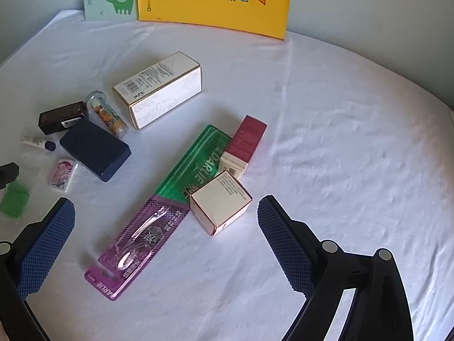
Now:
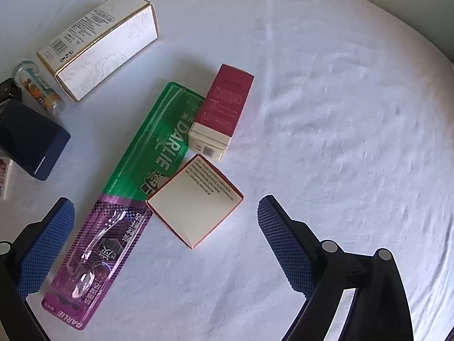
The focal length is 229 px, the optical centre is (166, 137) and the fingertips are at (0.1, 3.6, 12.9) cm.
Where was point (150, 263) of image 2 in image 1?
[181, 248]
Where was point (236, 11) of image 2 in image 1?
[261, 74]
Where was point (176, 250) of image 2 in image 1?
[202, 239]
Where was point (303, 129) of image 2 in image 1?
[300, 165]
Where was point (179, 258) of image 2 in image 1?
[204, 245]
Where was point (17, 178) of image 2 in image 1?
[79, 177]
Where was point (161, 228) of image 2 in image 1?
[193, 222]
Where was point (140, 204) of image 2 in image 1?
[180, 204]
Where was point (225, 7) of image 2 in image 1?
[252, 70]
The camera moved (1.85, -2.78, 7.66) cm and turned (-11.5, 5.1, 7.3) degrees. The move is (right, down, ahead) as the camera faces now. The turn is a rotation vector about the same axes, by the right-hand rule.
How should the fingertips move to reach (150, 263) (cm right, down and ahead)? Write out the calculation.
In image 1: (181, 248)
Lens distortion: significant, but it mostly cancels in the depth
Without the rotation = (181, 248) rotated by (11.5, -5.1, -7.3) degrees = (170, 194)
Parallax in y = 194 − 263 = -69 px
Pixels from centre = 194 − 137 = 57 px
Depth = (focal length × move down − pixels from centre × move ahead) / parallax = (229 × (-2.78) − 57 × 7.66) / (-69) = (-636.62 − 436.62) / (-69) = -1073.24 / (-69) = 15.6 cm
Right of the camera ≈ -1.2 cm
Down from the camera ≈ 9.7 cm
Offset = (right, down, depth) − fingertips = (-1.2, 9.7, 15.6) − (0.1, 3.6, 12.9) = (-1.3, 6.1, 2.7) cm
Would the fingertips close on that exact spot? no
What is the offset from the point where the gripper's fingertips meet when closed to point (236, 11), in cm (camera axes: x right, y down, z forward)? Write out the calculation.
In image 1: (261, 74)
Lens distortion: too large to triangulate
Depth by eye ≈ 23.5 cm
Right of the camera ≈ 8.3 cm
Down from the camera ≈ -15.1 cm
Offset = (right, down, depth) − fingertips = (8.3, -15.1, 23.5) − (0.1, 3.6, 12.9) = (8.2, -18.7, 10.6) cm
Would the fingertips close on that exact spot? no
